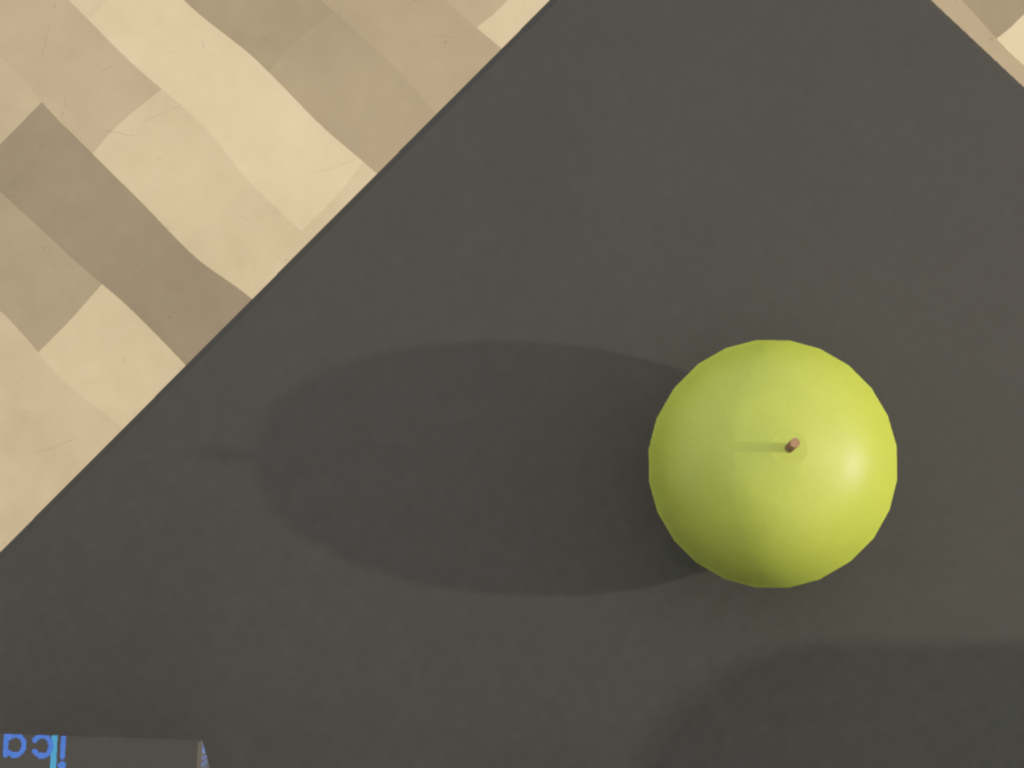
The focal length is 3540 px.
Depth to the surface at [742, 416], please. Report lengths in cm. 92 centimeters.
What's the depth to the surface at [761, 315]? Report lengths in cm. 98 centimeters.
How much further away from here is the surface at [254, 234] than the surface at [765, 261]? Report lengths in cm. 79 centimeters.
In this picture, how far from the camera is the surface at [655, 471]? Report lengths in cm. 93 centimeters.
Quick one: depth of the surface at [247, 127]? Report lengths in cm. 179 centimeters.
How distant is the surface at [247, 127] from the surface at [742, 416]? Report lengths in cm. 90 centimeters.
